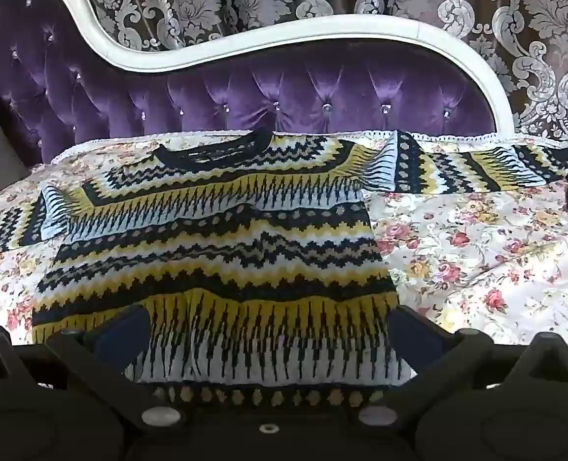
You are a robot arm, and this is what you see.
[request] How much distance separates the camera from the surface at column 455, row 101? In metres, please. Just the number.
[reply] 0.510
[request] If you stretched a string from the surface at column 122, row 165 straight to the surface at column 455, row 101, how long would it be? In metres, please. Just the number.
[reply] 0.560
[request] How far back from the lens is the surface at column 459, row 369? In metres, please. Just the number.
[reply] 0.070
